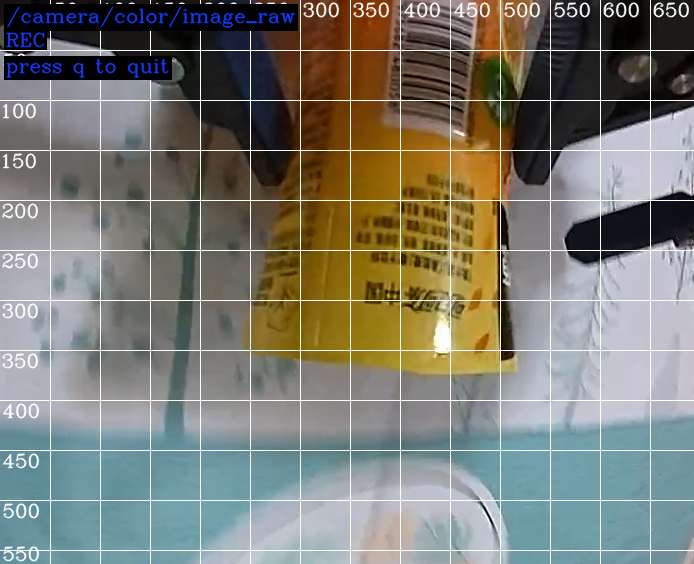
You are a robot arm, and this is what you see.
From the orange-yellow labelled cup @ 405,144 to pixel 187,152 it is 8 cm.
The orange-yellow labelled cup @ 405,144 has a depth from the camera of 10 cm.
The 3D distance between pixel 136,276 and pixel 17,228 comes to 4 cm.
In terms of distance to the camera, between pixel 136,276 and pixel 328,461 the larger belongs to pixel 328,461.
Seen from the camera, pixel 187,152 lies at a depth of 15 cm.
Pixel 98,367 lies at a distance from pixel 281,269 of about 8 cm.
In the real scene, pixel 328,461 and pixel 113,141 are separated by 13 cm, point to point.
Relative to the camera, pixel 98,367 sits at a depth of 14 cm.
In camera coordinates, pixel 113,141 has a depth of 14 cm.
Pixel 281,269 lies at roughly 10 cm from the camera.
